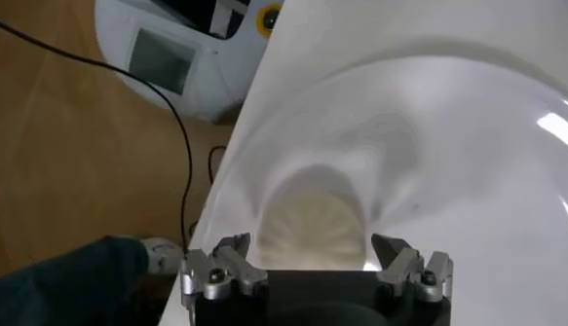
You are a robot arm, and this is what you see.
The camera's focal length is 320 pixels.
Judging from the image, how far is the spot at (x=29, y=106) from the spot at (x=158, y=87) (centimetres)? 70.0
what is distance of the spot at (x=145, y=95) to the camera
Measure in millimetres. 893
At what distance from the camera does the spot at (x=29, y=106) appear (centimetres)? 120.6
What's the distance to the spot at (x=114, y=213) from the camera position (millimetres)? 1143
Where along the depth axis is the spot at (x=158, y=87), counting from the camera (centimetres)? 85.3
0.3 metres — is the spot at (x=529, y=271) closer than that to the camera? yes
